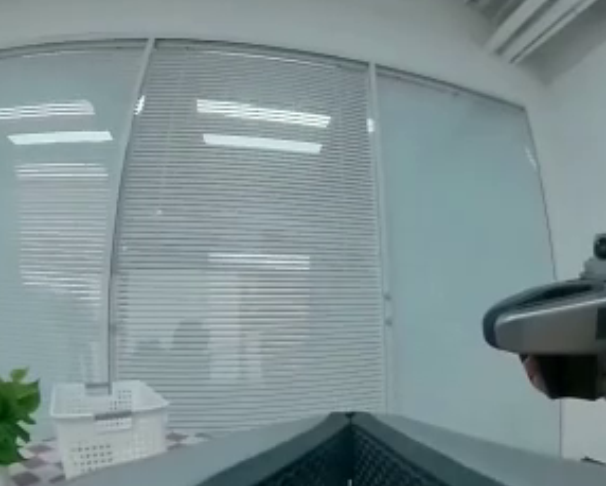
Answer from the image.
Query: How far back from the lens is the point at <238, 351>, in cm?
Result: 118.1 cm
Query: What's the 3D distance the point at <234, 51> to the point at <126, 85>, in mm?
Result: 538 mm
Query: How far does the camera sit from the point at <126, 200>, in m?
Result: 1.251 m
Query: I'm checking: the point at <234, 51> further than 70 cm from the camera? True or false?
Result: true
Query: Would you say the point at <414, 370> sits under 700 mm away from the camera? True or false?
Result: false
